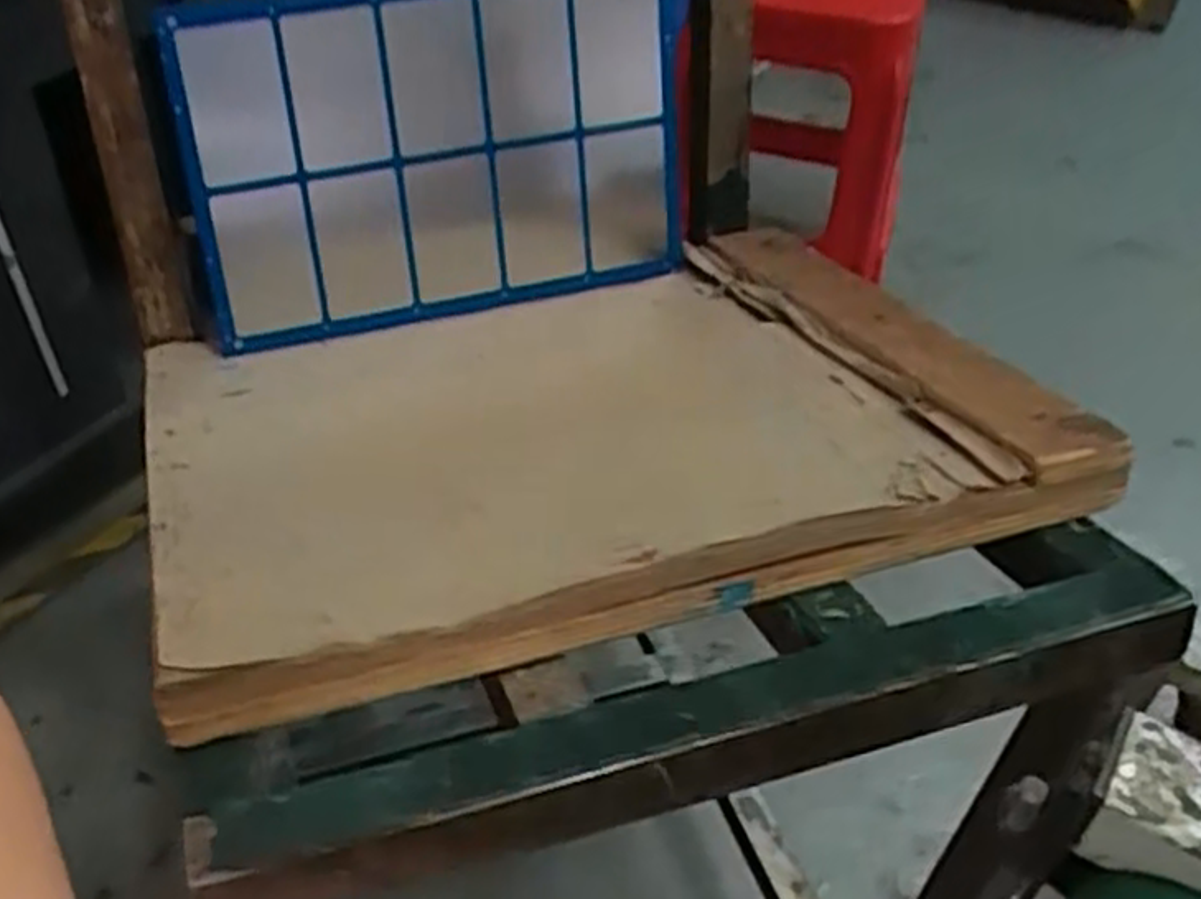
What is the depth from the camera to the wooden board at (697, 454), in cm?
55.4
